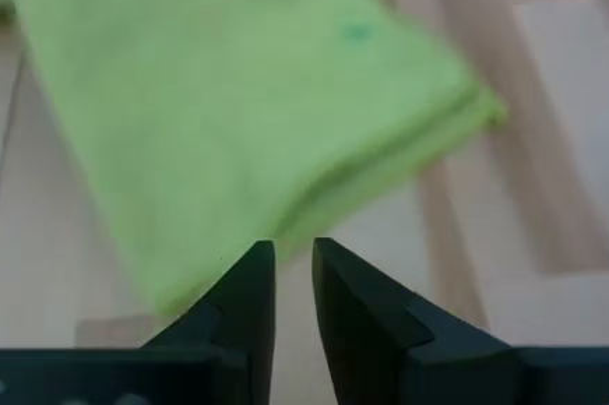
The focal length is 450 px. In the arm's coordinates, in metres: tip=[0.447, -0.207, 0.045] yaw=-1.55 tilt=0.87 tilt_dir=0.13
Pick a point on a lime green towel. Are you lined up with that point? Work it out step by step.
Lime green towel: pixel (259, 98)
Going straight down, the gripper lands at: (297, 305)
Offset right in the image ≈ -0.010 m
Offset up in the image ≈ 0.079 m
Image right, in the arm's axes = (cos(yaw), sin(yaw)) = (cos(-1.55), sin(-1.55)) = (0.021, -1.000)
Image up, in the arm's axes = (-sin(yaw), cos(yaw)) = (1.000, 0.021)
Move = offset right · image right + offset up · image up = -0.010 · (0.021, -1.000) + 0.079 · (1.000, 0.021) = (0.079, 0.012) m
Target = tip + move = (0.447, -0.207) + (0.079, 0.012) = (0.526, -0.195) m
Length of the move = √(0.079² + 0.012²) = 0.080 m
Lined up (within 0.02 m)? 0.080 ≥ 0.02, so no
